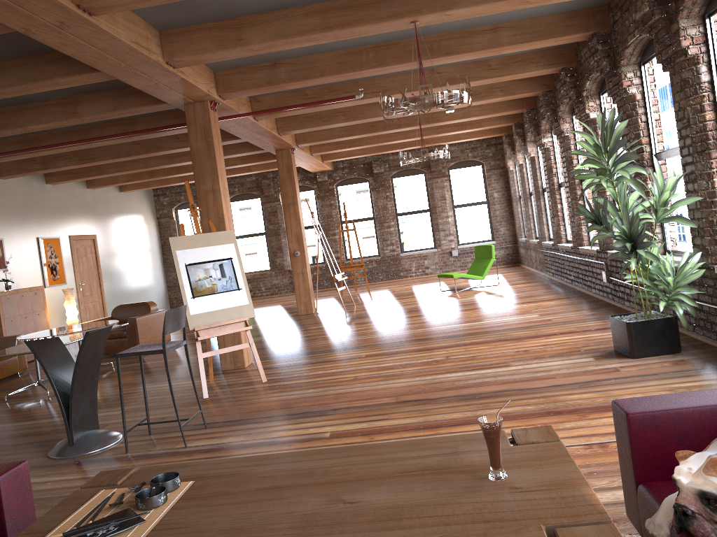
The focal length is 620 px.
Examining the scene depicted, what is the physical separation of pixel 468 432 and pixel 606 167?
2582 millimetres

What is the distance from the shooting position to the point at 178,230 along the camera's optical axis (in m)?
16.8

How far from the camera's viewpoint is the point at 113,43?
15.9 feet

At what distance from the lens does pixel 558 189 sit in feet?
35.5

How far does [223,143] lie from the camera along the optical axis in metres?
10.2

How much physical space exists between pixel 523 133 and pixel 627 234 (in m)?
7.74

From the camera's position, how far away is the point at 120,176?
43.6 ft

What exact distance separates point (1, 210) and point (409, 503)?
35.6ft

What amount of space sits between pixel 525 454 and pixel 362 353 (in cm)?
503

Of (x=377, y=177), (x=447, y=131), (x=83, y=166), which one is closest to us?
(x=83, y=166)

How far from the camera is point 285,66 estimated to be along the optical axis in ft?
22.8

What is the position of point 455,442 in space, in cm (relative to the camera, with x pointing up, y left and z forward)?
(-73, -35, 221)

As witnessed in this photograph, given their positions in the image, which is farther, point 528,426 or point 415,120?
point 415,120

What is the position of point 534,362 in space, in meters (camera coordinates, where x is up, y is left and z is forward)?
(-1.08, -1.56, 5.48)

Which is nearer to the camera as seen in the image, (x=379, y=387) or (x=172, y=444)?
(x=172, y=444)

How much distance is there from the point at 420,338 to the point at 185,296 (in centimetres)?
285

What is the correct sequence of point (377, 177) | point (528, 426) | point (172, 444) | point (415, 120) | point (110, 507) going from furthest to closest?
point (377, 177) → point (415, 120) → point (172, 444) → point (528, 426) → point (110, 507)

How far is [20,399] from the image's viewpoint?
707 cm

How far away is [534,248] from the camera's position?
13.3 m

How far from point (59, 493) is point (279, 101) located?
581cm

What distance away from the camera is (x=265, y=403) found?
5367 millimetres

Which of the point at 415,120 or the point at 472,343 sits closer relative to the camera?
the point at 415,120

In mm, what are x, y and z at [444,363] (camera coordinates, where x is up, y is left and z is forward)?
(-1183, -822, 5941)
